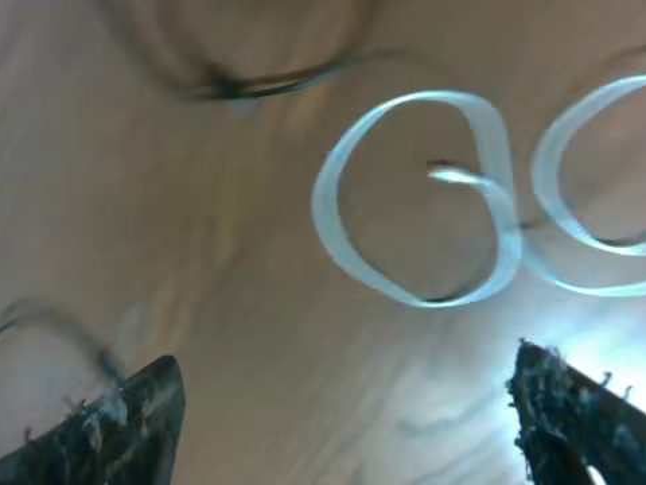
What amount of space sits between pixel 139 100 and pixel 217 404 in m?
0.265

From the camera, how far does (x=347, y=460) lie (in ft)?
1.165

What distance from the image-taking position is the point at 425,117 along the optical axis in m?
0.286

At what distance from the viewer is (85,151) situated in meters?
0.380

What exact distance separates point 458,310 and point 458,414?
0.080 meters

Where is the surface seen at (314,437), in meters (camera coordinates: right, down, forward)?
(-0.007, 0.161, 0.361)

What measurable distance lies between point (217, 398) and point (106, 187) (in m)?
0.206

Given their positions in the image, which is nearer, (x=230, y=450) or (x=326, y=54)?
(x=326, y=54)

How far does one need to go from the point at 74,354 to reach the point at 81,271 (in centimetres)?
8.8

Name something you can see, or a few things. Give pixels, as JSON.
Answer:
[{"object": "white cable", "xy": [323, 208]}]

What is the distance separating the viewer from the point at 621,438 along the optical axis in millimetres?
63

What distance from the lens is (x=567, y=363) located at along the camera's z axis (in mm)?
286

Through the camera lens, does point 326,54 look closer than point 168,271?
Yes

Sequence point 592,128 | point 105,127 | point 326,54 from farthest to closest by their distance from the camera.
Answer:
1. point 105,127
2. point 326,54
3. point 592,128

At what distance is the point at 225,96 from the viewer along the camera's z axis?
1.079ft

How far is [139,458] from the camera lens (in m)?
0.080

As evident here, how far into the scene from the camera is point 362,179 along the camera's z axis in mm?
307

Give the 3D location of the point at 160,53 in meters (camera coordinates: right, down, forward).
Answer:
(-0.125, -0.146, 0.339)
